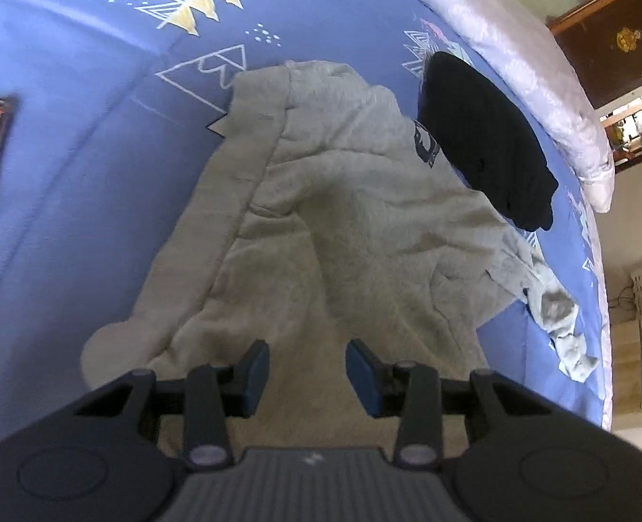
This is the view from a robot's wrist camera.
Operator: What's farther from the viewpoint: the point at (514, 399) or the point at (406, 79)?
Robot: point at (406, 79)
Operator: Which is nearest the camera out of the pale crumpled cloth @ (557, 314) and the blue mountain-print bed cover @ (65, 33)?
Robot: blue mountain-print bed cover
Operator: Find the depth of the black folded garment @ (486, 147). (in cm)
Robot: 40.9
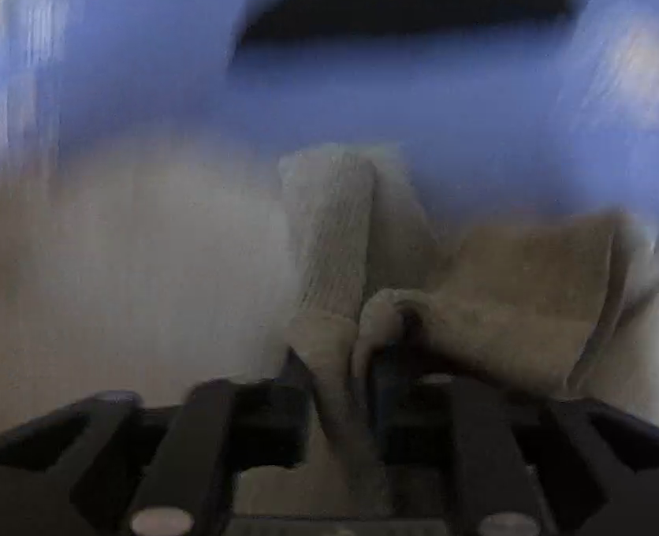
Operator: What's farther from the viewpoint: the point at (446, 11) or the point at (60, 323)?
Robot: point at (446, 11)
Operator: Which is nearest the camera out of the point at (612, 479) and the point at (515, 14)?
Robot: point at (612, 479)
Operator: Find the depth of the point at (631, 485). (in cm)
Robot: 6.1
